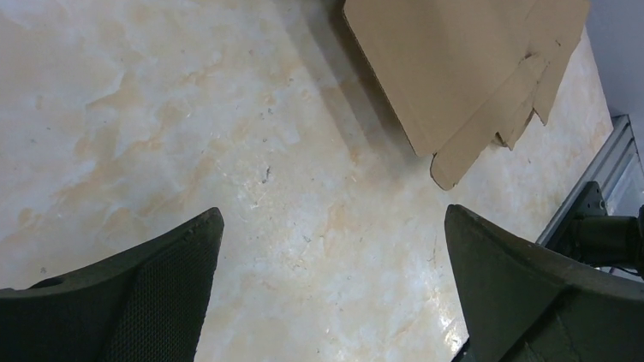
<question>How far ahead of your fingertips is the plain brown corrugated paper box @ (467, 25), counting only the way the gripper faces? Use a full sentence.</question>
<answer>Measured along the approach axis, the fingertips are short of the plain brown corrugated paper box by 217 mm.</answer>
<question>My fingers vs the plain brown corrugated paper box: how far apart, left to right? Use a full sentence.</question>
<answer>For the fingers to line up with the plain brown corrugated paper box, the hand should shift 113 mm to the right.</answer>
